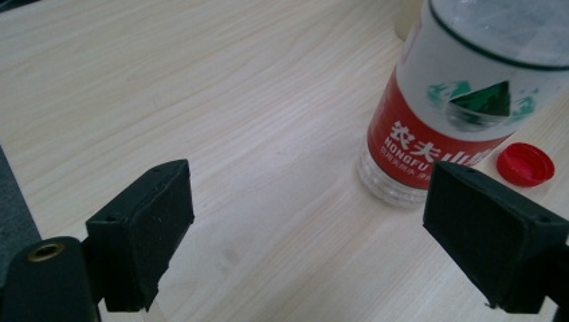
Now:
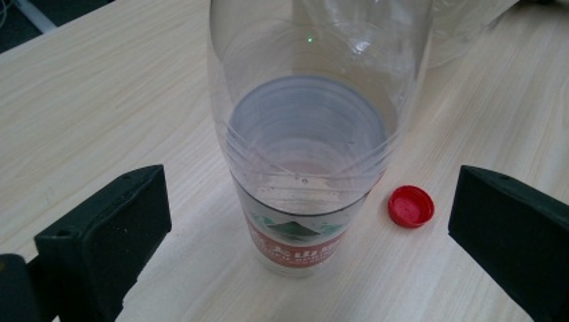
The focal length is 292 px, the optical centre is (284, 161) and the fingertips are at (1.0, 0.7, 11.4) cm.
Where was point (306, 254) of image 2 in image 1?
[456, 158]
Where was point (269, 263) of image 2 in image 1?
[378, 186]
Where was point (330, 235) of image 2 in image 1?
[508, 126]
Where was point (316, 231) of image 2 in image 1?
[511, 108]
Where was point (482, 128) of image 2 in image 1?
out of view
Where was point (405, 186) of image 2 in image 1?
[519, 143]
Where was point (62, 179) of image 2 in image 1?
[167, 88]
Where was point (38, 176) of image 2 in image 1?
[145, 83]
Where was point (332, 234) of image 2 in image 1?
[512, 124]
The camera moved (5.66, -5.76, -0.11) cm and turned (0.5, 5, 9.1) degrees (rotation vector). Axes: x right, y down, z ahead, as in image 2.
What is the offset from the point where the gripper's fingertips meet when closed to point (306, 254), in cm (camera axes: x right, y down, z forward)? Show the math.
Same point in image 1: (456, 158)
Lens distortion: small
With the camera's turn undone = (456, 158) rotated by (-0.5, -5, -9.1) degrees = (421, 137)
Disparity in y = 137 - 254 = -117 px
Pixels from centre = 137 - 161 = -24 px
Depth = (focal length * move down - pixels from centre * move ahead) / disparity = (292 * (-5.76) - (-24) * (-0.11)) / (-117) = (-1681.92 - 2.64) / (-117) = -1684.56 / (-117) = 14.4 cm
Right of the camera = (x - centre x) * depth / focal length = (306 - 284) * 14.4 / 292 = 1.1 cm
Down from the camera = (y - centre y) * depth / focal length = (254 - 161) * 14.4 / 292 = 4.6 cm
Offset = (right, down, depth) - fingertips = (1.1, 4.6, 14.4) - (1.0, 0.7, 11.4) = (0.1, 3.9, 3.0) cm
Between the fingers? no
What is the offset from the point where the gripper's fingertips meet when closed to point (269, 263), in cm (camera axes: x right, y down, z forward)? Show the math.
Same point in image 1: (378, 186)
Lens distortion: small
With the camera's turn undone = (378, 186) rotated by (-0.5, -5, -9.1) degrees = (354, 175)
Disparity in y = 175 - 263 = -88 px
Pixels from centre = 175 - 161 = 14 px
Depth = (focal length * move down - pixels from centre * move ahead) / disparity = (292 * (-5.76) - 14 * (-0.11)) / (-88) = (-1681.92 - (-1.54)) / (-88) = -1680.38 / (-88) = 19.1 cm
Right of the camera = (x - centre x) * depth / focal length = (269 - 284) * 19.1 / 292 = -1.0 cm
Down from the camera = (y - centre y) * depth / focal length = (263 - 161) * 19.1 / 292 = 6.7 cm
Offset = (right, down, depth) - fingertips = (-1.0, 6.7, 19.1) - (1.0, 0.7, 11.4) = (-2.0, 6.0, 7.7) cm
Between the fingers? no
